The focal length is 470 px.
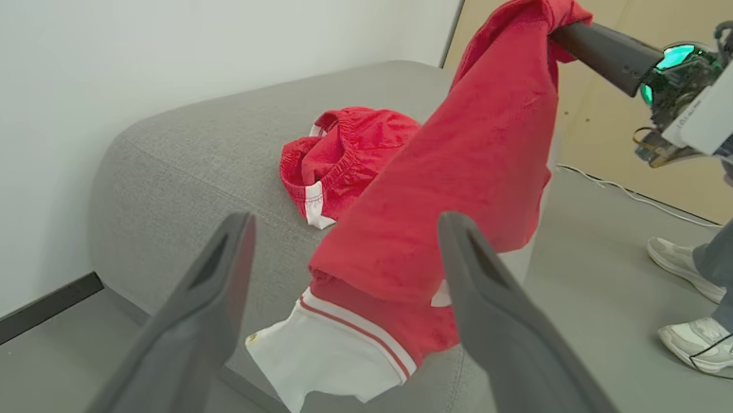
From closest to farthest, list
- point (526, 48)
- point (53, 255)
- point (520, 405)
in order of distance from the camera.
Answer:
point (520, 405) → point (526, 48) → point (53, 255)

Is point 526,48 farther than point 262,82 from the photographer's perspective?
No

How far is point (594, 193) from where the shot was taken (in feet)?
5.246

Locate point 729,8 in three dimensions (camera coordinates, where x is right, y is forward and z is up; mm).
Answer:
(1063, 1291, 574)

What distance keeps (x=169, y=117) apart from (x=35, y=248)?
253 mm

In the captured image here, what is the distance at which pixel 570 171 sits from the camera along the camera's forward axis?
1709 millimetres

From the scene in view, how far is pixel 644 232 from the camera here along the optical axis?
143.1cm

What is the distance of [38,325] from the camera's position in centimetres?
66.7

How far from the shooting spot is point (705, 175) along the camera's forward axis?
1.485 metres

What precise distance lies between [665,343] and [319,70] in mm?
933

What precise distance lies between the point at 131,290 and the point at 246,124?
0.262 metres

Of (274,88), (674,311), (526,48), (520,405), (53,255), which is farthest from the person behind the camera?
(674,311)

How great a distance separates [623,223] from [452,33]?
2.943 ft

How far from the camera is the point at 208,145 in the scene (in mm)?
563

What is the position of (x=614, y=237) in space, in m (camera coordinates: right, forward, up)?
(0.712, 1.357, -0.087)

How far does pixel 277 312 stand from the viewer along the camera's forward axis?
0.499 m

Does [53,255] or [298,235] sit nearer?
[298,235]

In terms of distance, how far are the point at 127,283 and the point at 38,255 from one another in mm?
144

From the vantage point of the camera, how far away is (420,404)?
47.6 centimetres

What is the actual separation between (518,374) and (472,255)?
25 mm

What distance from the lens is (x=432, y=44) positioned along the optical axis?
160.5 centimetres

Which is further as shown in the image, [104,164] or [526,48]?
[104,164]

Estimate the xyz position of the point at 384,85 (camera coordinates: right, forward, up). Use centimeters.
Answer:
(4.0, 99.2, 26.4)
